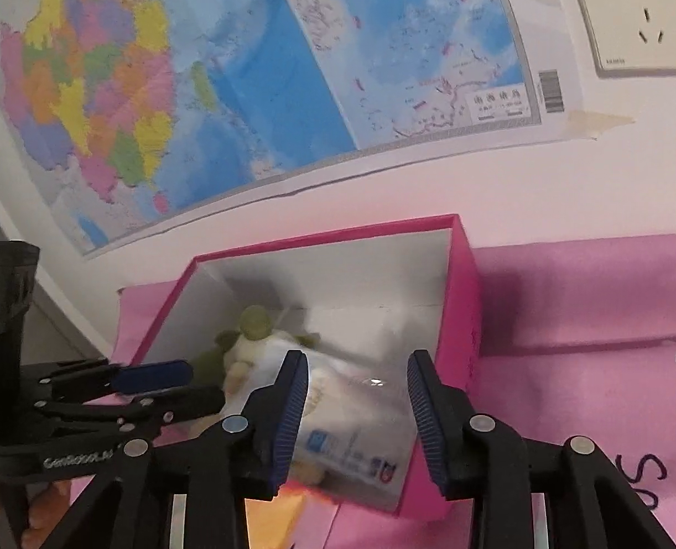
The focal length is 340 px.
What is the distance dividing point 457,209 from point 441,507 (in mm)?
205

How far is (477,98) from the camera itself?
181mm

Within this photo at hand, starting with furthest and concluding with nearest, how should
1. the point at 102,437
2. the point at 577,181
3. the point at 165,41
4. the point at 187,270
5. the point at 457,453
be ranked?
the point at 187,270 > the point at 165,41 > the point at 577,181 > the point at 102,437 > the point at 457,453

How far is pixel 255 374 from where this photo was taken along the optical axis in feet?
0.858

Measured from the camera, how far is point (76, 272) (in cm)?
78.5

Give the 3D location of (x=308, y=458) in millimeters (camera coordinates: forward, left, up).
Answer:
(208, 22, -125)

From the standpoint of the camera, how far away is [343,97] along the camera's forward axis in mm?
214

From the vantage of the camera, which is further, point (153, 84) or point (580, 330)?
point (153, 84)

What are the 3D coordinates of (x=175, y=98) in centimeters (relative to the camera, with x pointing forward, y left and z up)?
(25.9, 15.4, 16.2)

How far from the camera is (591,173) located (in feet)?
0.583

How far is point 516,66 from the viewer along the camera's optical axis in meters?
0.155

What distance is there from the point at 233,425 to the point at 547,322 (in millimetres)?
235

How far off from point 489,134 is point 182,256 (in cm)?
41.1

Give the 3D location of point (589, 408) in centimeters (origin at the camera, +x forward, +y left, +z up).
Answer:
(16.6, -16.4, -9.0)

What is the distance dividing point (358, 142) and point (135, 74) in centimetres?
24.2

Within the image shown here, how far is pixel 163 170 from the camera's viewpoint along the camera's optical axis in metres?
0.334

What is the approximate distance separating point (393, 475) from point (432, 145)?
8.69 inches

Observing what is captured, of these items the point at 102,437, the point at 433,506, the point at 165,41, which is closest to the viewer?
the point at 102,437

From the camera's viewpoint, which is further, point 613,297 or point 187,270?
point 187,270

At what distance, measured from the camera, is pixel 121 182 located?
38.1 cm

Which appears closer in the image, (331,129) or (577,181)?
(577,181)

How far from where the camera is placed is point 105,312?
0.895 meters

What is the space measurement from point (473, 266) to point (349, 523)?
20.0 centimetres
